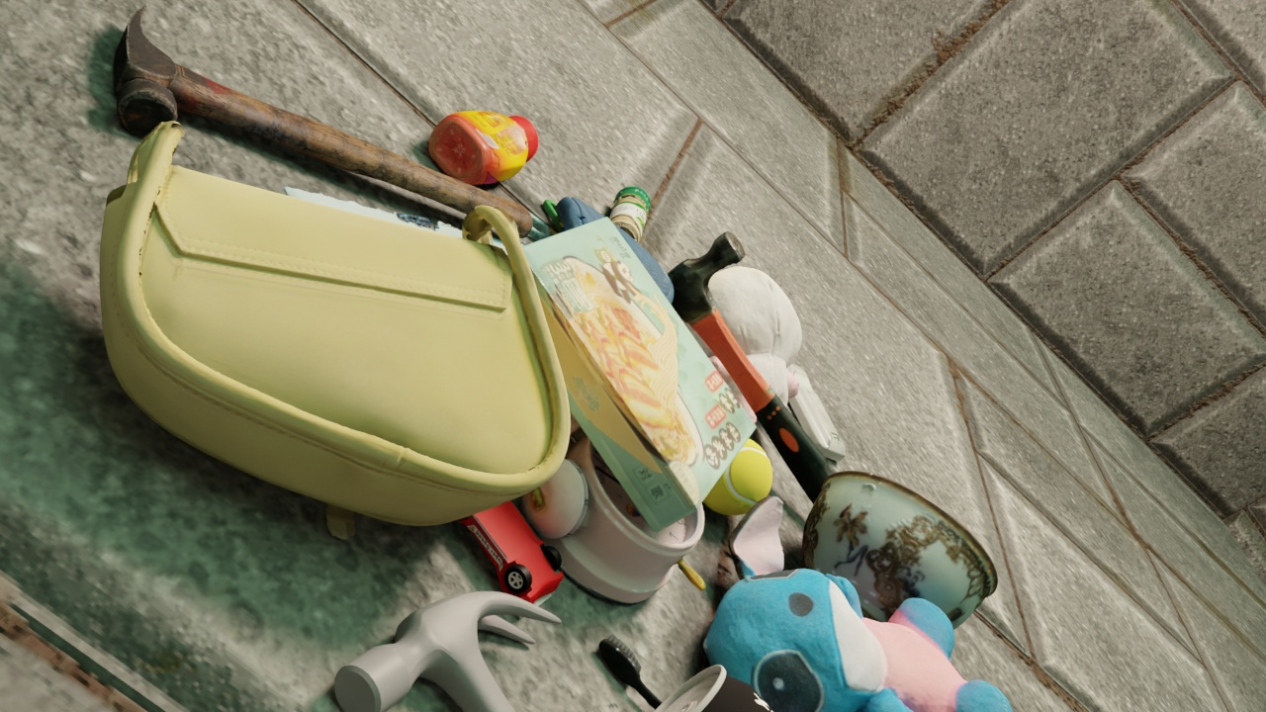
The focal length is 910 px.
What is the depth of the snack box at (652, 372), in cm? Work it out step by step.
Edge pixels: (528, 243), (702, 501)
Physical size across the view ≈ 21.0 cm
Apparent size = √((702 − 528)² + (501 − 243)²) = 311 px
Distance = focal length × physical size / apparent size = 910 × 21.0 / 311 = 61.4 cm
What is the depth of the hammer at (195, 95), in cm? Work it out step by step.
Edge pixels: (126, 29), (528, 234)
Physical size across the view ≈ 34.5 cm
Apparent size = √((528 − 126)² + (234 − 29)²) = 451 px
Distance = focal length × physical size / apparent size = 910 × 34.5 / 451 = 69.6 cm
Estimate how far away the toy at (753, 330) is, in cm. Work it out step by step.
Edge pixels: (723, 268), (801, 388)
Physical size across the view ≈ 14.4 cm
Apparent size = √((801 − 723)² + (388 − 268)²) = 143 px
Distance = focal length × physical size / apparent size = 910 × 14.4 / 143 = 91.6 cm
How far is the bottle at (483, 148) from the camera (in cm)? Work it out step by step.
Edge pixels: (428, 148), (537, 148)
Physical size across the view ≈ 10.4 cm
Apparent size = 537 − 428 = 109 px
Distance = focal length × physical size / apparent size = 910 × 10.4 / 109 = 86.8 cm
